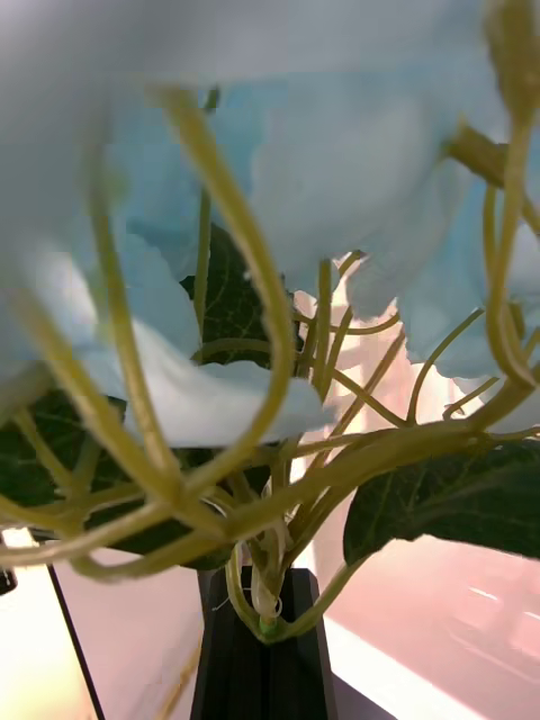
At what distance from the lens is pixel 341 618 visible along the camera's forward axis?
411 mm

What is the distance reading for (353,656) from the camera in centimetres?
40.9

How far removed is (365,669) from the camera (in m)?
0.402
